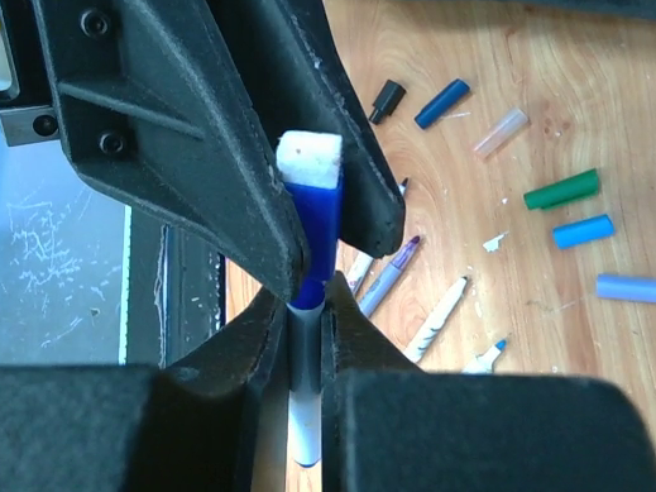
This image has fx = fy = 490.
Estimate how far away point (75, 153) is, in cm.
12.5
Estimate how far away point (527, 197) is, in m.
0.30
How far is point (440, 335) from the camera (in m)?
0.32
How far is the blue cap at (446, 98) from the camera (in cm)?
32.2
